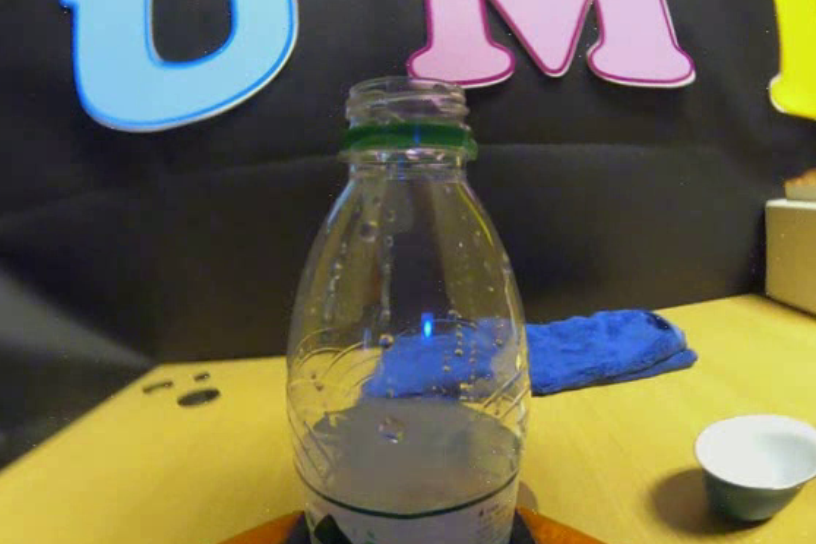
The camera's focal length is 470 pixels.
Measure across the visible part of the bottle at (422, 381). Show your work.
True size ≈ 5.4 cm
Edges: (288, 381), (528, 381)
Size in pixels = 528 - 288 = 240 px
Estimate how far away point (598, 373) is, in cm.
37.5
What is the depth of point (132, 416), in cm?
42.9
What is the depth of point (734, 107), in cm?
43.4
